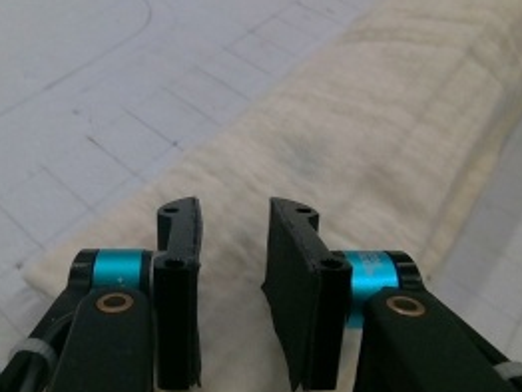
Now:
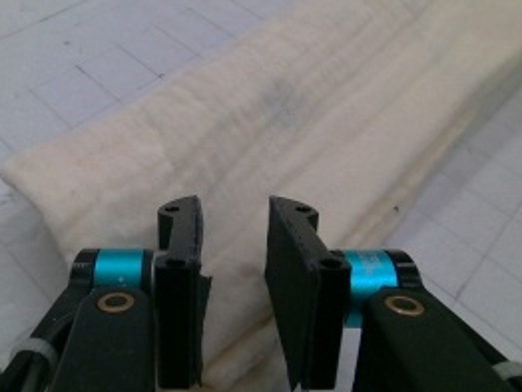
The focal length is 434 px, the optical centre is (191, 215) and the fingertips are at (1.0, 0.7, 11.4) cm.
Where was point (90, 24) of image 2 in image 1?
[97, 90]
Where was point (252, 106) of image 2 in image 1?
[268, 171]
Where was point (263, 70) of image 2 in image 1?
[277, 133]
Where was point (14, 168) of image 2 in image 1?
[40, 272]
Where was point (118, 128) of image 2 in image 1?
[136, 212]
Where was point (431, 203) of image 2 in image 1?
[459, 268]
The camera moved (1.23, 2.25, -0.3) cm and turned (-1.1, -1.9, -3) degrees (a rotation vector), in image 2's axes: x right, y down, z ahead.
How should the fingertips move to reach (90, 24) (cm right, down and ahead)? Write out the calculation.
Same point in image 1: (97, 90)
Lens distortion: small
Corrected for the turn = (97, 90) rotated by (1.1, 1.9, 3) degrees = (118, 77)
Disparity in y = 77 - 24 = 53 px
Pixels from centre = 77 - 215 = -138 px
Depth = (focal length * move down - pixels from centre * move ahead) / disparity = (434 * 2.25 - (-138) * (-0.3)) / 53 = (976.5 - 41.4) / 53 = 935.1 / 53 = 17.6 cm
Right of the camera = (x - centre x) * depth / focal length = (90 - 191) * 17.6 / 434 = -4.1 cm
Down from the camera = (y - centre y) * depth / focal length = (24 - 215) * 17.6 / 434 = -7.7 cm
From the fingertips = (right, down, depth) - fingertips = (-4.1, -7.7, 17.6) - (1.0, 0.7, 11.4) = (-5.1, -8.4, 6.2) cm
Between the fingers? no
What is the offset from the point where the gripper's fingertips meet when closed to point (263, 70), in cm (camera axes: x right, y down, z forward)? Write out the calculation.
Same point in image 1: (277, 133)
Lens distortion: small
Corrected for the turn = (277, 133) rotated by (1.1, 1.9, 3) degrees = (297, 129)
Disparity in y = 129 - 70 = 59 px
Pixels from centre = 129 - 215 = -86 px
Depth = (focal length * move down - pixels from centre * move ahead) / disparity = (434 * 2.25 - (-86) * (-0.3)) / 59 = (976.5 - 25.8) / 59 = 950.7 / 59 = 16.1 cm
Right of the camera = (x - centre x) * depth / focal length = (263 - 191) * 16.1 / 434 = 2.7 cm
Down from the camera = (y - centre y) * depth / focal length = (70 - 215) * 16.1 / 434 = -5.4 cm
From the fingertips = (right, down, depth) - fingertips = (2.7, -5.4, 16.1) - (1.0, 0.7, 11.4) = (1.7, -6.1, 4.7) cm
Between the fingers? no
